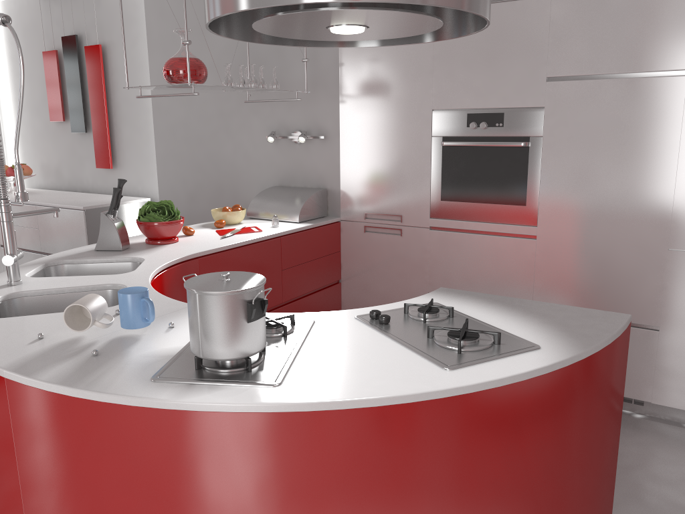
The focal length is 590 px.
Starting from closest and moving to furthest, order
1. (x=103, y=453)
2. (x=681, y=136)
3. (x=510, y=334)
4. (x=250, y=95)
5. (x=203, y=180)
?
(x=103, y=453)
(x=510, y=334)
(x=681, y=136)
(x=250, y=95)
(x=203, y=180)

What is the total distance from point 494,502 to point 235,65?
10.8ft

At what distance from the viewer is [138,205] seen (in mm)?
4717

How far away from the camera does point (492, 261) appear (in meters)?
3.21

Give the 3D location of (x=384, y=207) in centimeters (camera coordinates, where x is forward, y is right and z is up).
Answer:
(350, 25, 29)

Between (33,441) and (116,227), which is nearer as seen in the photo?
(33,441)

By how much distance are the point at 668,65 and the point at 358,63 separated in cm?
159

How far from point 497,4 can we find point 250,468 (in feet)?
8.50

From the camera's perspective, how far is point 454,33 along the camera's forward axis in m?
1.52

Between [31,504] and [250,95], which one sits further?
[250,95]

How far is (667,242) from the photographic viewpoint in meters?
2.74

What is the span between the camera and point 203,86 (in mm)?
2794

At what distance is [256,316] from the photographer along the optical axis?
1.34 meters

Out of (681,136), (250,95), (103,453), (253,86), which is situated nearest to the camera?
(103,453)

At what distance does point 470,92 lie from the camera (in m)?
3.10

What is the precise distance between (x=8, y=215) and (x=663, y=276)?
278 cm

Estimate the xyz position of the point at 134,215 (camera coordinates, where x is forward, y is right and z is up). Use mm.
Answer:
(4689, -1647, 325)

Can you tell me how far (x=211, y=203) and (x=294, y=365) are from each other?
3.03 metres

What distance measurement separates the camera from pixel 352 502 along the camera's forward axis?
1.28 meters

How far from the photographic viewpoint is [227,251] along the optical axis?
2854mm

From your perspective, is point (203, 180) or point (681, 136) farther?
point (203, 180)

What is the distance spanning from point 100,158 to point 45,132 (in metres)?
0.90

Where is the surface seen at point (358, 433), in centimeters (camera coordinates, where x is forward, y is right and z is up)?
(125, 3, -37)
